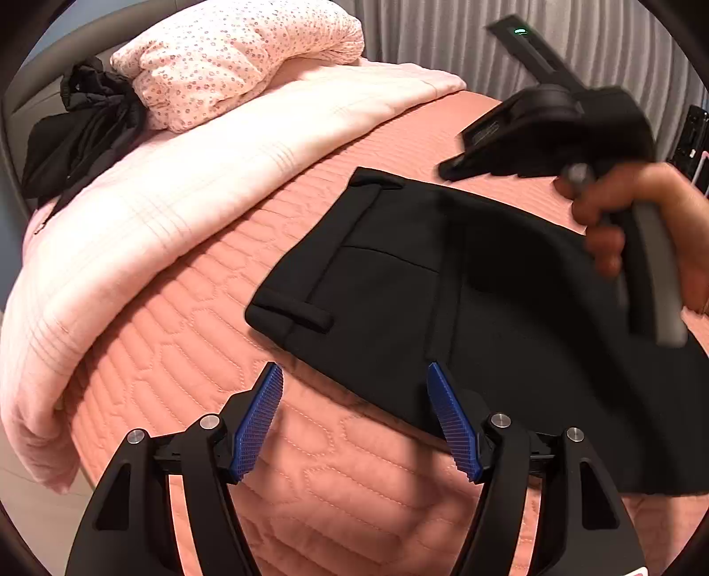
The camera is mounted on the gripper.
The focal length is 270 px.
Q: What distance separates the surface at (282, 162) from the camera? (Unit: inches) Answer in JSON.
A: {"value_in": 10.9}
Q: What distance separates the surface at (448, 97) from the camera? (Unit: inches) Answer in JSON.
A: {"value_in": 25.5}
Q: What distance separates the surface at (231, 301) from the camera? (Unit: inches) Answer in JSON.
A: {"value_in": 7.4}
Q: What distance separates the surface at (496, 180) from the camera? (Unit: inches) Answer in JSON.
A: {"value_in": 12.3}
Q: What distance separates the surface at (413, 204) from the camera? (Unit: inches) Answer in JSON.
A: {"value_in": 9.4}
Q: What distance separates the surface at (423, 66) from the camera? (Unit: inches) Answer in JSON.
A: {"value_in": 45.5}
